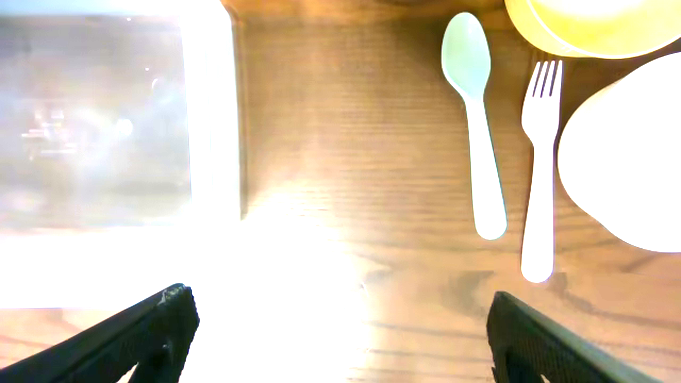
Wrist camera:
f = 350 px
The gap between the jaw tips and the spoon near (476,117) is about 8 inches.
